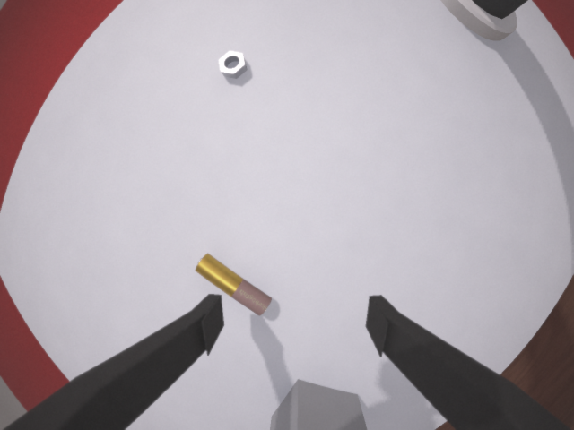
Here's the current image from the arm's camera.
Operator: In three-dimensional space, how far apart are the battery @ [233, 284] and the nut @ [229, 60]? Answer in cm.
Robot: 14.4 cm
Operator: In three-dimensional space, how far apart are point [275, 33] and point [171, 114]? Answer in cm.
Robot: 9.1 cm
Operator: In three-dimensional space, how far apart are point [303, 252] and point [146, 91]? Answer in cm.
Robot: 16.1 cm
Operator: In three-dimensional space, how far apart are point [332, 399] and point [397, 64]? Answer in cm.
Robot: 24.6 cm
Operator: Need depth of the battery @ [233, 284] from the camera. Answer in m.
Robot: 0.144 m
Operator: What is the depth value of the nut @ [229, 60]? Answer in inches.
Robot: 5.6 in
